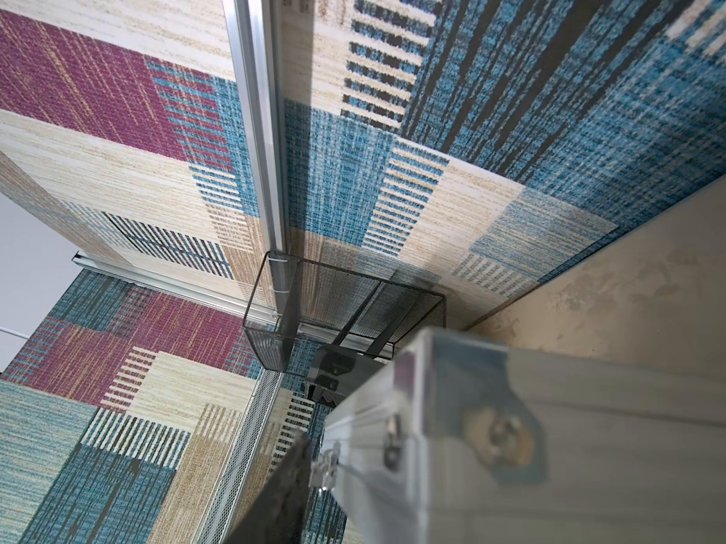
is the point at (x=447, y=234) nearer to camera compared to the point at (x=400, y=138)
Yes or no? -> no
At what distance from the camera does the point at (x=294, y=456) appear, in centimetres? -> About 7.9cm from the camera.
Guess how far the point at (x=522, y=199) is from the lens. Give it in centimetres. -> Estimated at 33.4cm.
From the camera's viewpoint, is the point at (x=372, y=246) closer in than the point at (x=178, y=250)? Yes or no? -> yes
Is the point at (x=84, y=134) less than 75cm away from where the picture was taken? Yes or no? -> yes
